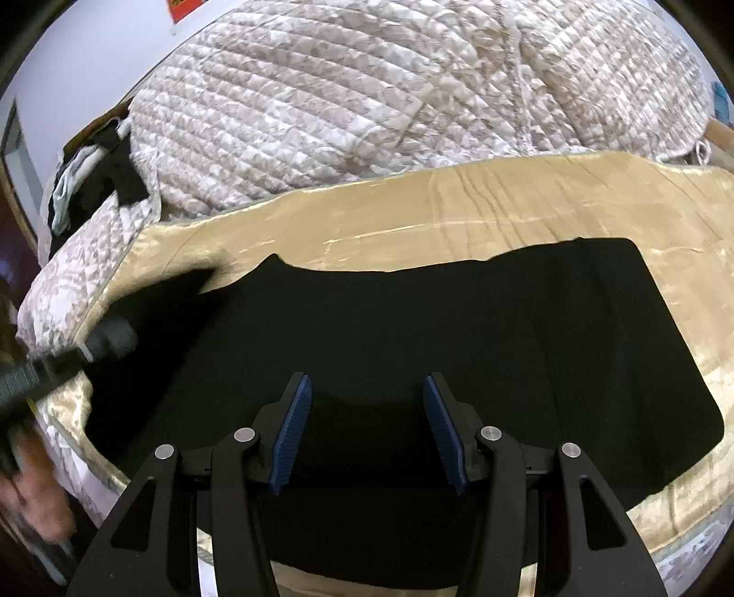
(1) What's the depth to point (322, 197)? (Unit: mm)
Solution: 394
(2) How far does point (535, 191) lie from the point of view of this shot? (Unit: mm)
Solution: 258
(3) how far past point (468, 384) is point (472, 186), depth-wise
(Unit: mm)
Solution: 174
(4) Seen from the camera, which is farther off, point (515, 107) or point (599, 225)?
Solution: point (515, 107)
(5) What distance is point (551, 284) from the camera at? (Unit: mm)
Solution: 148
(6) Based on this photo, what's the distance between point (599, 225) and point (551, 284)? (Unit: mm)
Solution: 128
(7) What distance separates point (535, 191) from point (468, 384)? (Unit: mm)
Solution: 257
